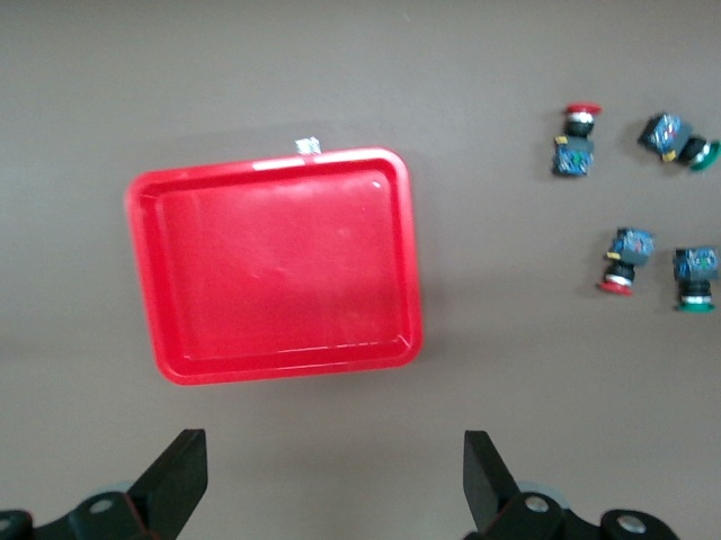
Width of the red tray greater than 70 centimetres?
No
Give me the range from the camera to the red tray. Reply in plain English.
The red tray appears at a camera distance of 54.7 centimetres.
